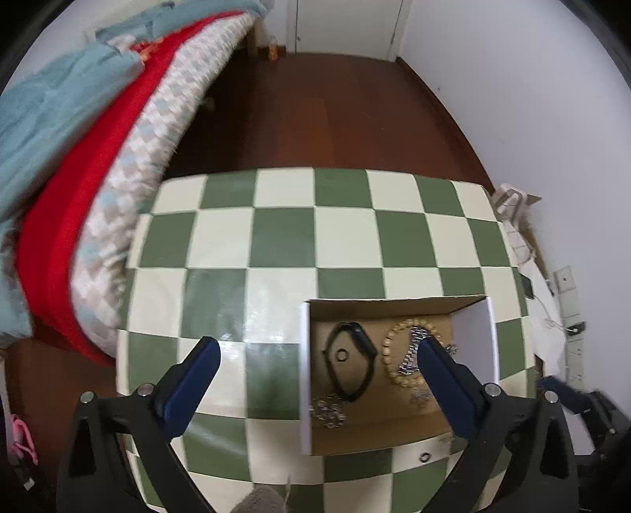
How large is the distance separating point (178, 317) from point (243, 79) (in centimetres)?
162.8

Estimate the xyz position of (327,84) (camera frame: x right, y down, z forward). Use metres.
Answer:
(0.065, -1.139, 1.187)

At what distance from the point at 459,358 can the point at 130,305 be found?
394mm

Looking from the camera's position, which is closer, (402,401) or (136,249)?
(402,401)

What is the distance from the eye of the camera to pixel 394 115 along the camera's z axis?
111.0cm

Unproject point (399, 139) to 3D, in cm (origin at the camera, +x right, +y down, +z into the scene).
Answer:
(40.4, -63.6, 102.7)

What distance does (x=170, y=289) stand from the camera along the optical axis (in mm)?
242

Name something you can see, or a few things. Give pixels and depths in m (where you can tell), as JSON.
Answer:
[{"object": "dark wooden floor", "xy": [335, 111], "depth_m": 1.068}, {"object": "desk", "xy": [284, 236], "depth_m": 0.277}, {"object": "bed", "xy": [78, 165]}, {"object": "open cardboard box", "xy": [394, 418], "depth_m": 0.213}, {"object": "black band", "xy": [351, 366]}]

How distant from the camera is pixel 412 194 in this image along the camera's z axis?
12.47 inches

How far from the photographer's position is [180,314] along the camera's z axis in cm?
23.4

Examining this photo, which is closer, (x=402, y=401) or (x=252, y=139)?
(x=402, y=401)

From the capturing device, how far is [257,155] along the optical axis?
2.972 ft

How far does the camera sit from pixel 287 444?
196 mm

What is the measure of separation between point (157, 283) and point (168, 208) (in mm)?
108

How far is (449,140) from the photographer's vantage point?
109.1 centimetres

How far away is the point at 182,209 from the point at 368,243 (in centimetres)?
24.6

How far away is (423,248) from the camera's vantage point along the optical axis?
0.287 meters

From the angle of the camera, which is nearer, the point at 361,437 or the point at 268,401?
the point at 361,437
